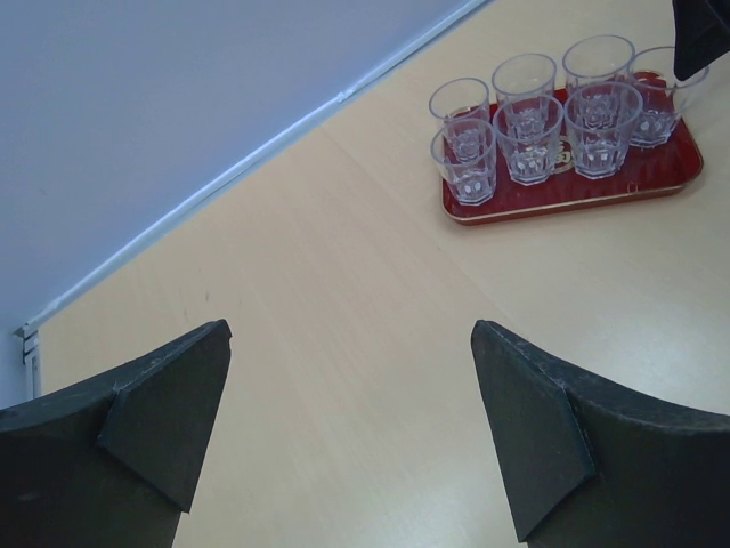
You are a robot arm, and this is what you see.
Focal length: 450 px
Is it more than 83 cm from the camera to the surface at <561, 352>?
nope

How far from the camera would you say the surface at <378, 123> is, in centimetres? Just the number.
60.7

Compare the depth of the surface at <643, 410> and the surface at <246, 193>. Which is farther?
surface at <246, 193>

From this vantage point, how far off is the surface at <115, 433>, in centimetres? Just the number.
8.4

